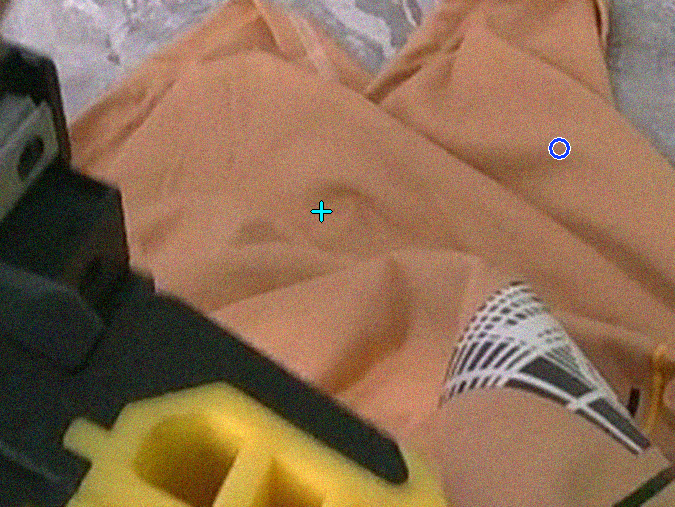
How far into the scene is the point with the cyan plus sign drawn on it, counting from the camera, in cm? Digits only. 36.2
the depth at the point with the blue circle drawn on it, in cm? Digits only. 32.8
